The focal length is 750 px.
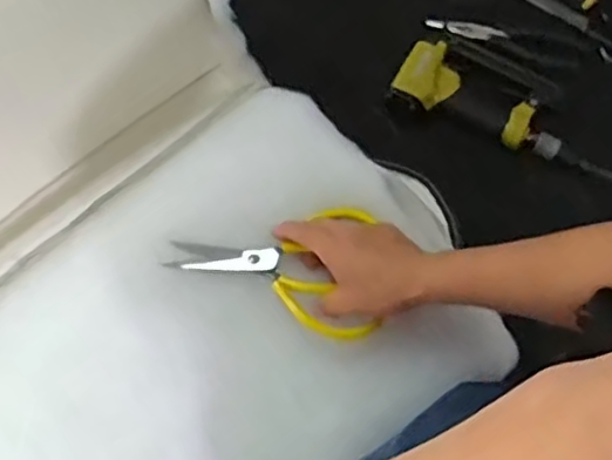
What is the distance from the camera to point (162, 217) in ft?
2.44

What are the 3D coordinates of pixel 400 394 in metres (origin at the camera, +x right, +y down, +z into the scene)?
(0.091, 0.156, 0.721)

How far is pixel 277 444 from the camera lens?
707mm

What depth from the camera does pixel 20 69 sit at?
73.3 cm

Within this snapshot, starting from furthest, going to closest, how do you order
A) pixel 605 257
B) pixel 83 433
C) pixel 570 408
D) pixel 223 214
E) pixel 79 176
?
pixel 79 176, pixel 223 214, pixel 83 433, pixel 605 257, pixel 570 408

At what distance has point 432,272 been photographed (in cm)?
62.7

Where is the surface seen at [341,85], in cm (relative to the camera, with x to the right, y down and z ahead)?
(4.5, -18.1, 92.3)

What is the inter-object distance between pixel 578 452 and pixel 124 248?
22.81 inches

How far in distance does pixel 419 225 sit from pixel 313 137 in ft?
0.46

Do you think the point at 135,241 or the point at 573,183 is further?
the point at 573,183

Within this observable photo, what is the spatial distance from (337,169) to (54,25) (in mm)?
308

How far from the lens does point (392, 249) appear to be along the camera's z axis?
670 mm

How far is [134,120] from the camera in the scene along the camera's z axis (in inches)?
33.73

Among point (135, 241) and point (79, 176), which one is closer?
point (135, 241)

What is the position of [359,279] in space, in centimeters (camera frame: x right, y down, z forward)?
(4.8, 4.4, 67.2)

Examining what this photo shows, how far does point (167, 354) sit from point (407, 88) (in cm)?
45.0

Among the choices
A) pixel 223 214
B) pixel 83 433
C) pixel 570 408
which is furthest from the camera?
pixel 223 214

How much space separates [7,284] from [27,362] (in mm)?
86

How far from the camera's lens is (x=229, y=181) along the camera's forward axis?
76.0 centimetres

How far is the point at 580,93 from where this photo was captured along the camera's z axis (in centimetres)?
100.9

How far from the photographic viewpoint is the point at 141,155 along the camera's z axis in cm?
83.0

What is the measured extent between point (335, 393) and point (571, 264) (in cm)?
26.7
